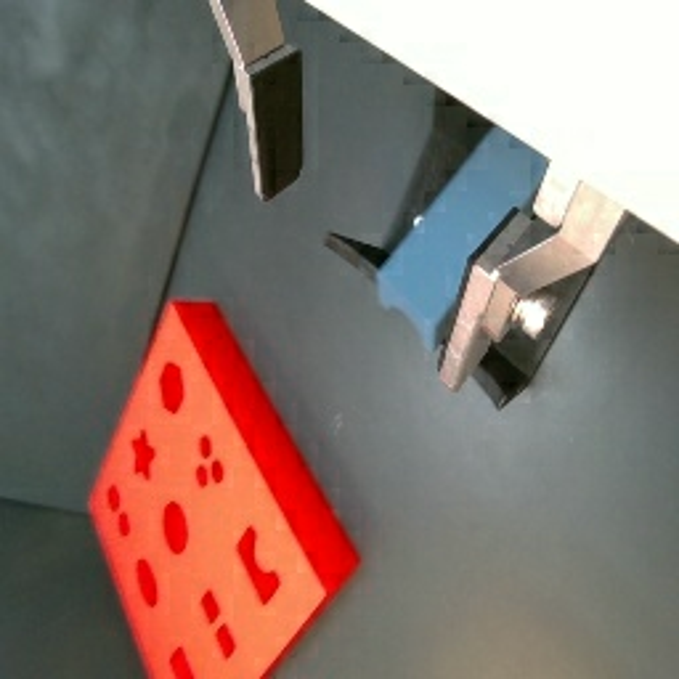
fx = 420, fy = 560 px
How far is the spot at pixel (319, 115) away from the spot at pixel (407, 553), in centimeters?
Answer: approx. 26.4 centimeters
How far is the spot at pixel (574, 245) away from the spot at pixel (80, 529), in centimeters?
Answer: approx. 59.6 centimeters
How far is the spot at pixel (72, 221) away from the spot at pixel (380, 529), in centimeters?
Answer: approx. 36.4 centimeters
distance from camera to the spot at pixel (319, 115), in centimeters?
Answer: approx. 33.6 centimeters
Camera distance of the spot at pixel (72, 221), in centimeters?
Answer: approx. 40.6 centimeters
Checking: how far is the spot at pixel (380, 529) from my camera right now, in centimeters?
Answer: approx. 31.4 centimeters
